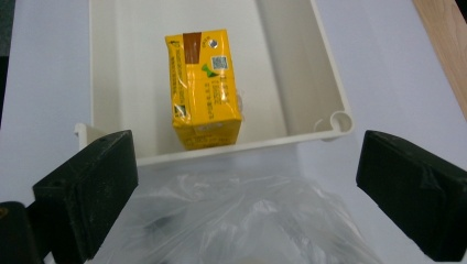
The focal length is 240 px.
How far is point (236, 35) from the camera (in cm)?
28.5
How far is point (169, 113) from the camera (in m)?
0.248
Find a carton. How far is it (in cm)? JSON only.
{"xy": [203, 84], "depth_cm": 14.5}
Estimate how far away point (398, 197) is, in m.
0.074
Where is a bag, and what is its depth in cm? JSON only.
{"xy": [242, 220], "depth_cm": 21.4}
